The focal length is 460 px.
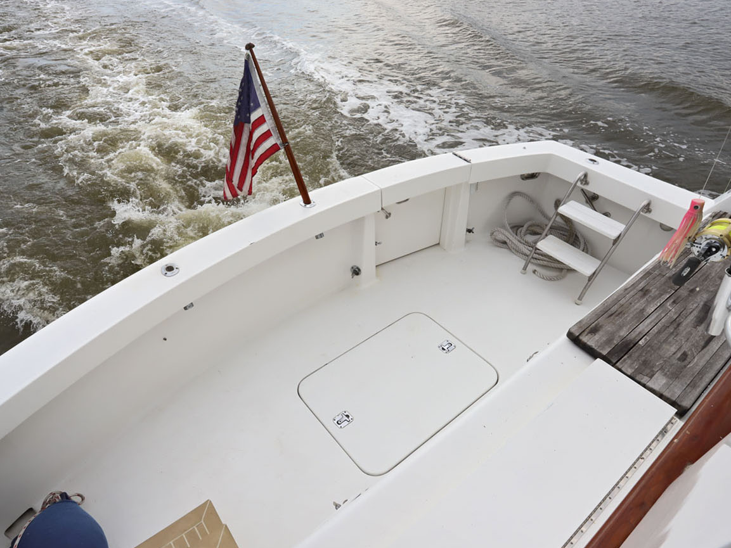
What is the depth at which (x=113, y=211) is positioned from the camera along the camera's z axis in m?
4.41

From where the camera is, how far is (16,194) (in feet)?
14.9

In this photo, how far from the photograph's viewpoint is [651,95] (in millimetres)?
7526

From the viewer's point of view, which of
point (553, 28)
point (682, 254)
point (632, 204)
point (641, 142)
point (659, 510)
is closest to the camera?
point (659, 510)

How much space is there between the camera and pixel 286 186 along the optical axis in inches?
184

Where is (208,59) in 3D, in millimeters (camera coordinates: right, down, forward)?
(-2789, -3807, 7835)

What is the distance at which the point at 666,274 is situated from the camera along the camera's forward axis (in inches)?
72.0

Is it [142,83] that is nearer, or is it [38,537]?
[38,537]

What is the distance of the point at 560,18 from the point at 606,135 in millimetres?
4835

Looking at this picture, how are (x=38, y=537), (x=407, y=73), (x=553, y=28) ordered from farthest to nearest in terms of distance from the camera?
(x=553, y=28)
(x=407, y=73)
(x=38, y=537)

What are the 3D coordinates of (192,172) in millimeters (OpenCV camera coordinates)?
(-1915, -1128, 4894)

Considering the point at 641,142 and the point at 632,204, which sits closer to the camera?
the point at 632,204

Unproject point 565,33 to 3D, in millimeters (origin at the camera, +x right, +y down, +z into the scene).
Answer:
(3942, -4794, 9326)

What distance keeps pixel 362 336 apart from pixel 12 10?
1284 centimetres

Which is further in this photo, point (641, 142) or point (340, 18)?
point (340, 18)

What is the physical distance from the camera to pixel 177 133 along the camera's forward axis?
548 centimetres

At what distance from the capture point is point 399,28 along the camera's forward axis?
31.7ft

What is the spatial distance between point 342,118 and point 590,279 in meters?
5.04

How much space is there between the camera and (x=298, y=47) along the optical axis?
8.60m

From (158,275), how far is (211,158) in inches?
154

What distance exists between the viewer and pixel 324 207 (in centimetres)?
195

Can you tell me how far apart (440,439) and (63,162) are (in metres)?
5.49

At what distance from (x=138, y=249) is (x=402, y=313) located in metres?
2.89
